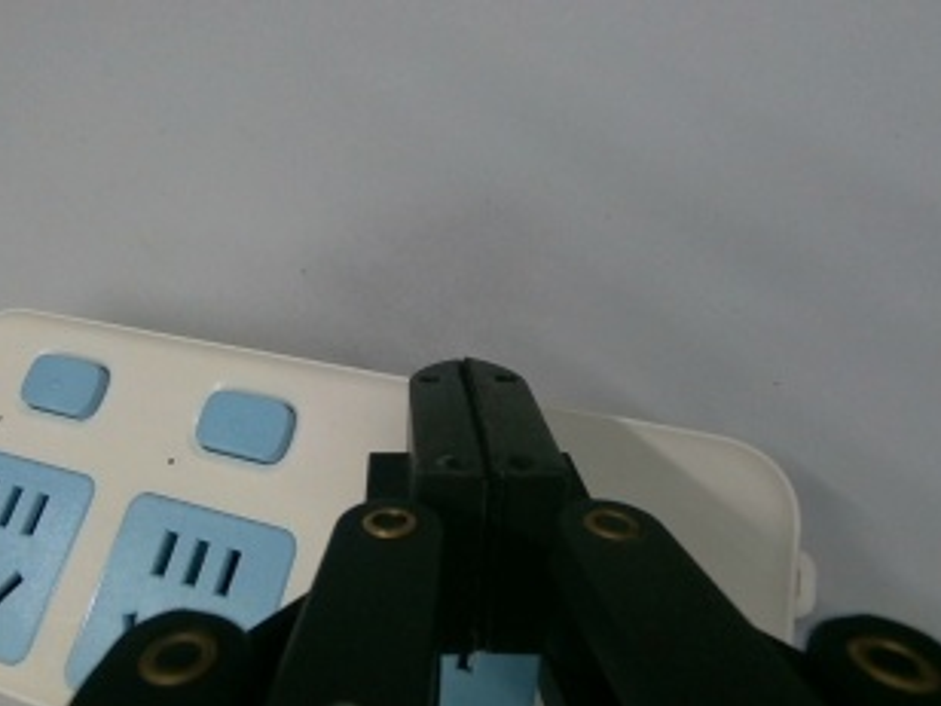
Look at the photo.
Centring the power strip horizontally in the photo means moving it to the right.
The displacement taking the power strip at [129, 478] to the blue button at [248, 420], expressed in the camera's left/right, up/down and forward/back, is 0.9 in right, 0.4 in up and 0.0 in back.
